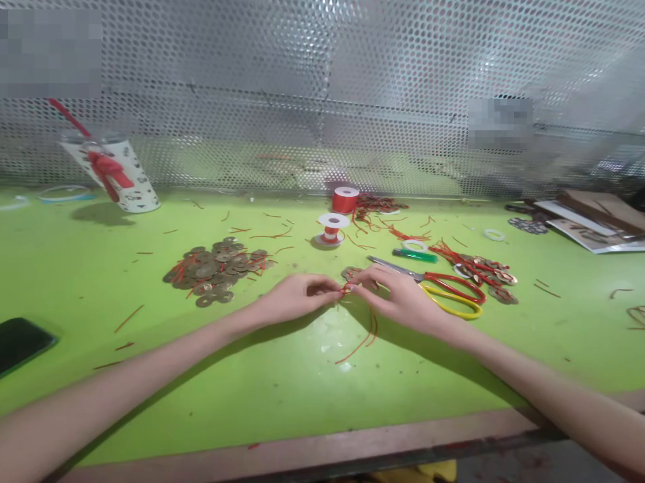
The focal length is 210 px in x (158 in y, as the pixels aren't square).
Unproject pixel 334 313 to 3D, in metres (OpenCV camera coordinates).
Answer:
(0.018, 0.136, 0.301)

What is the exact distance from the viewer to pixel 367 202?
1.959ft

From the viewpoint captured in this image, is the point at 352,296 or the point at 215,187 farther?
the point at 215,187

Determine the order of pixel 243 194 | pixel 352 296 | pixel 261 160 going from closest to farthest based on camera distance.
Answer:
1. pixel 352 296
2. pixel 243 194
3. pixel 261 160

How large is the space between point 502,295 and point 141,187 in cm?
72.6

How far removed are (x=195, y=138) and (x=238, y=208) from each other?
0.985 ft

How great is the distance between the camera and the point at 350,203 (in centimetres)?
53.6

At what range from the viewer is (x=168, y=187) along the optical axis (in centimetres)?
56.3

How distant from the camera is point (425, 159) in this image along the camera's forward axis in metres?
0.857

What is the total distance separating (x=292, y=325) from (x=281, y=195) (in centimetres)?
44.8

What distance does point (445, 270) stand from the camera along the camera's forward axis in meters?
0.393

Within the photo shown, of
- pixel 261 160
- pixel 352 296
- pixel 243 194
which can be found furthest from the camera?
pixel 261 160

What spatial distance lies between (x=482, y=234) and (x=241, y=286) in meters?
0.578

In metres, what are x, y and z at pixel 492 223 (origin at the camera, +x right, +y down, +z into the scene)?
(0.478, -0.068, 0.581)

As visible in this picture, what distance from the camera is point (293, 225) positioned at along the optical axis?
47.8 cm

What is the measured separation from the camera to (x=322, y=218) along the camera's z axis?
404 mm

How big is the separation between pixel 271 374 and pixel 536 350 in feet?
1.132

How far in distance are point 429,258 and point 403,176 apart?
1.797 ft

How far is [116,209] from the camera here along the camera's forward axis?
1.509ft

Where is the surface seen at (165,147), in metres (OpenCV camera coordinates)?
(-0.435, -0.347, 0.599)

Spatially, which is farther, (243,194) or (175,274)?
(243,194)

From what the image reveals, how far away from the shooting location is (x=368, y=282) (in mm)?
300

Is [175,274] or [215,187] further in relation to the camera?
[215,187]
